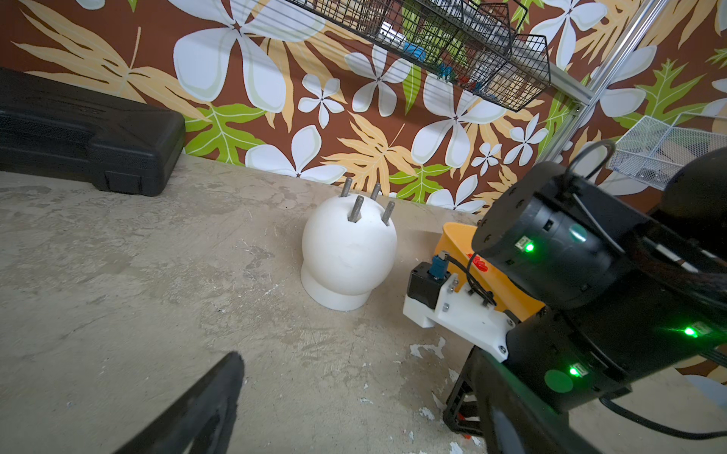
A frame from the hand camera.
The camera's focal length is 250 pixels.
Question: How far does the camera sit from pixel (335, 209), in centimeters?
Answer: 28.3

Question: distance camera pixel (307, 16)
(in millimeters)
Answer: 450

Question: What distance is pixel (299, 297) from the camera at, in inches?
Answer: 12.1

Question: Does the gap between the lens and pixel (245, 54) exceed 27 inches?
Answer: No.

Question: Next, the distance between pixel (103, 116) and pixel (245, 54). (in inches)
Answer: 9.2

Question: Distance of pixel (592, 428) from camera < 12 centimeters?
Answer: No.

